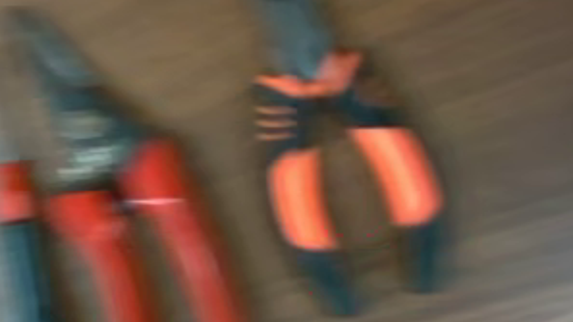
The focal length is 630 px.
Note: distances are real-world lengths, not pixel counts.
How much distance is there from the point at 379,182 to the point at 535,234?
0.057m

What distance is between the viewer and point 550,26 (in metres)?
0.241

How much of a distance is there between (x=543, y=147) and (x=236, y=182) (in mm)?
110

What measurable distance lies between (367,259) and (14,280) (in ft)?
0.440

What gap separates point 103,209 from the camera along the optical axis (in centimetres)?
22.7

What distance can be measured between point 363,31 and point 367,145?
0.044 metres

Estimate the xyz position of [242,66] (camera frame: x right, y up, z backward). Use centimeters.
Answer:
(-1.8, 3.6, -24.0)

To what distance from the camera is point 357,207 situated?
24.2cm

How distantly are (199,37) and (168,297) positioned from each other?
10.2cm

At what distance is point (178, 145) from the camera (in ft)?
0.790

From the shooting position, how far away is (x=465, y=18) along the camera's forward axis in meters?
0.241

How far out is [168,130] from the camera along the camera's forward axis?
0.241 meters

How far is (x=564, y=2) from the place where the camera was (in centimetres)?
24.1

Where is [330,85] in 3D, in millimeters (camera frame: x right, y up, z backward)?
(14, 26, -227)

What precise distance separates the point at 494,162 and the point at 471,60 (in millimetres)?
38

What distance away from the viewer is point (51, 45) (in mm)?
236

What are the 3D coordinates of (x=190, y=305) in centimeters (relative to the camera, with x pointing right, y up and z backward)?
(-3.8, -5.7, -24.2)

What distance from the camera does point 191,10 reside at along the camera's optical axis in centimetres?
24.0
